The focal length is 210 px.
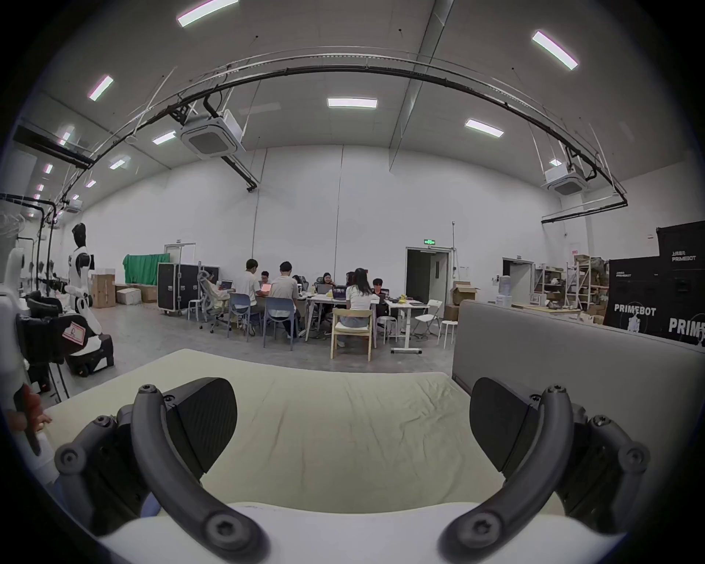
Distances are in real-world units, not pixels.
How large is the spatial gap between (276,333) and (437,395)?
11.298 ft

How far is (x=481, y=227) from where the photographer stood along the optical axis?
6.112 m

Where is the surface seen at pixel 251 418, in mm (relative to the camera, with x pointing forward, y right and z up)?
(698, -427, -577)

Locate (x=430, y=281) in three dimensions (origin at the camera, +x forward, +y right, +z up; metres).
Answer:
(6.938, 2.709, 0.030)

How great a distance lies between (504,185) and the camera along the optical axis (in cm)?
609.9

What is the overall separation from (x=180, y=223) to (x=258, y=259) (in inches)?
146.74

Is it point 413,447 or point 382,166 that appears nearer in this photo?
point 413,447

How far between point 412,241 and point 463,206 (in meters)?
2.329

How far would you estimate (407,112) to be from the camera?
11.429 feet

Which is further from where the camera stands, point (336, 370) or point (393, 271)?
point (393, 271)

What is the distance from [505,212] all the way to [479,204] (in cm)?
126.9

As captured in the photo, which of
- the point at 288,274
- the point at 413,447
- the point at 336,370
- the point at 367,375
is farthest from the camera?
the point at 288,274

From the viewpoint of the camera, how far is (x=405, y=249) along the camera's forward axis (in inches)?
238.07

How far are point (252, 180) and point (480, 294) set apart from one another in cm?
812.3

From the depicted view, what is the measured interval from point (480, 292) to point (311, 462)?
23.517ft

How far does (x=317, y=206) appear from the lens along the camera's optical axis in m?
5.945

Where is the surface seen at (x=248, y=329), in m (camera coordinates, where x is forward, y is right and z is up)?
(3.275, -1.789, -0.822)

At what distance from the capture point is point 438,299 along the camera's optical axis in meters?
6.642

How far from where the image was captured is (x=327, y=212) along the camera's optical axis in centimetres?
595.5

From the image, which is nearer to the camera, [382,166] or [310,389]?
[310,389]

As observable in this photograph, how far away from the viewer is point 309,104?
13.076 ft

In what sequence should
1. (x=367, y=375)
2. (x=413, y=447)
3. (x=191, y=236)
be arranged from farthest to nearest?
1. (x=191, y=236)
2. (x=367, y=375)
3. (x=413, y=447)

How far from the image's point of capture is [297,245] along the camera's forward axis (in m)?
5.949
